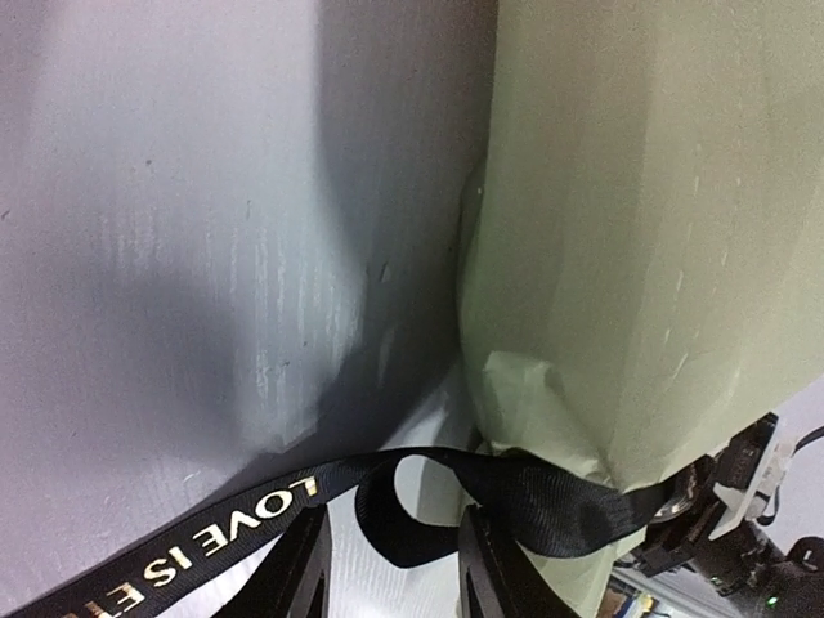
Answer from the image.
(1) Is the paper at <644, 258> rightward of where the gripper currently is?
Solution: Yes
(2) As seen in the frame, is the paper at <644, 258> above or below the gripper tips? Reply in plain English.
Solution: In the frame, the paper at <644, 258> is above the gripper tips.
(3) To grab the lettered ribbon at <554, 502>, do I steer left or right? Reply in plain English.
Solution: Measured against the claw, the lettered ribbon at <554, 502> lies right.
